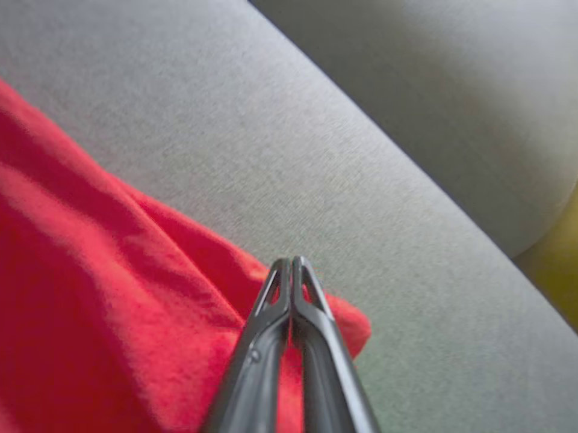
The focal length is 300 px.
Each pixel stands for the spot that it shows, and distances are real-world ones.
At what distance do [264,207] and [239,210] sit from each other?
1.7cm

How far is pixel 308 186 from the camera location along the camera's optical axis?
21.2 cm

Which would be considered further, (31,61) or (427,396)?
(31,61)

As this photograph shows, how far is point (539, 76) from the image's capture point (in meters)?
0.460

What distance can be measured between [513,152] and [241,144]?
0.335 metres

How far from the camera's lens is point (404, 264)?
0.676 feet

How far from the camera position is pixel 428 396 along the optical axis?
16.3cm

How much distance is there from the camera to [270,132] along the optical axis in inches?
8.92

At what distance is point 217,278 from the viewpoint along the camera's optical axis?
0.523 feet

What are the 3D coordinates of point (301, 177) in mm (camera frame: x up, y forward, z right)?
(27, 214, 9)

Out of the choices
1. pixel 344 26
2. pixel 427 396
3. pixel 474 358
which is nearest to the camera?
pixel 427 396

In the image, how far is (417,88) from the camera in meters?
0.351

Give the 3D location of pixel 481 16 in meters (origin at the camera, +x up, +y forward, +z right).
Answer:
(0.316, 0.481, 0.304)

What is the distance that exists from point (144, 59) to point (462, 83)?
0.355 meters

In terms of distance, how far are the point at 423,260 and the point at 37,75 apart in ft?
0.925

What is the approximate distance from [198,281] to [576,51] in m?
0.839

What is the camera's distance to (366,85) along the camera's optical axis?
355 mm

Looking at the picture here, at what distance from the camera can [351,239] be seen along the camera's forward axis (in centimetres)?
20.1

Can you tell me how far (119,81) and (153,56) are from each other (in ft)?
0.131

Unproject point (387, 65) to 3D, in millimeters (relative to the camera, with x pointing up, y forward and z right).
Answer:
(174, 355, 113)

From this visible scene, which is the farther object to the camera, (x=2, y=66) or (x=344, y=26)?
(x=344, y=26)

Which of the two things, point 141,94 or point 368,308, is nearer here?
point 368,308

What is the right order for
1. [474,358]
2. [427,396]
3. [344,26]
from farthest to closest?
[344,26] > [474,358] > [427,396]
